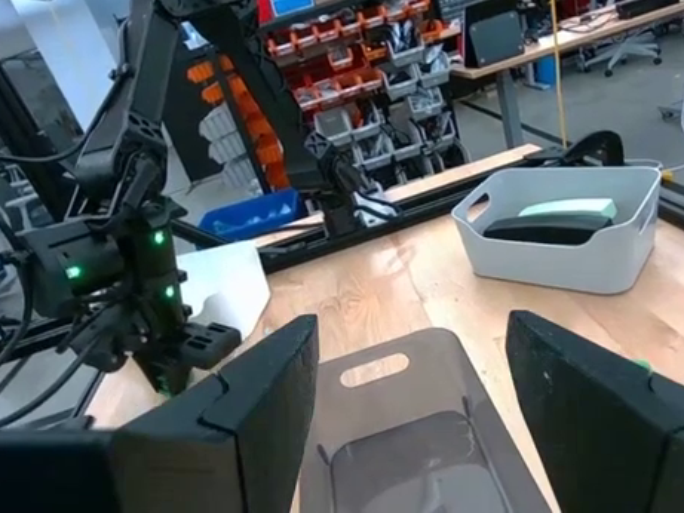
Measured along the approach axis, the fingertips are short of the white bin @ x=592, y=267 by 13.5 in.
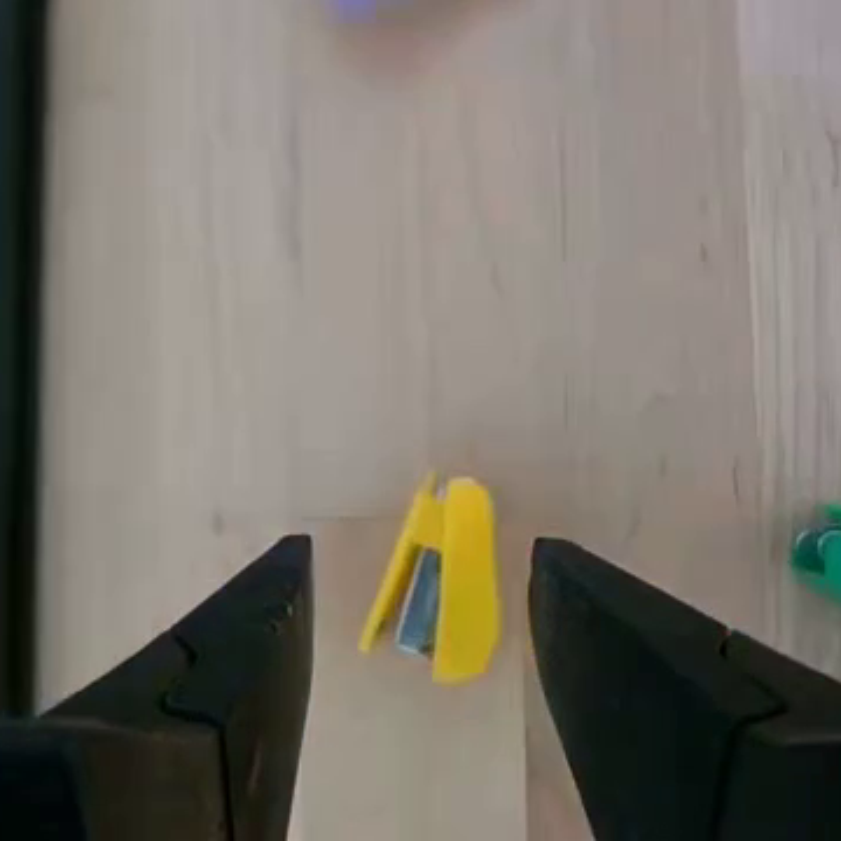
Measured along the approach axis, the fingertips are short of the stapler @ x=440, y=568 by 1.0 in.
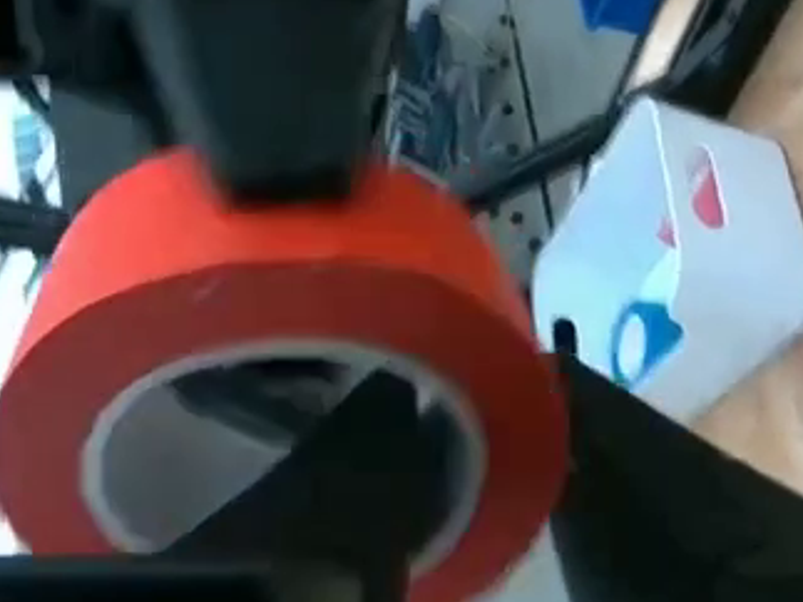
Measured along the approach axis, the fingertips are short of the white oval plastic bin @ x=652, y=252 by 15.3 in.
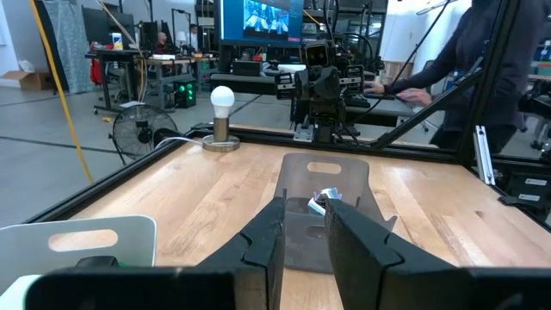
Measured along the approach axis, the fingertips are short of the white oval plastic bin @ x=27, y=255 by 4.2 in.
